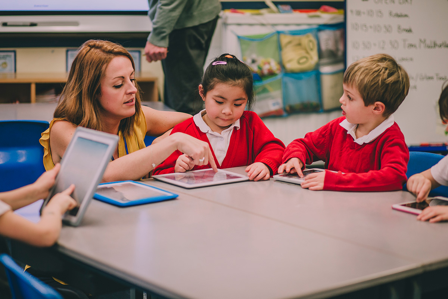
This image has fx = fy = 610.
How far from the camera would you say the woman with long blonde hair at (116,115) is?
79.4 in
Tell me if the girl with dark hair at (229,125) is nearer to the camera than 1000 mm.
no
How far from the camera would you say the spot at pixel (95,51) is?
75.6 in
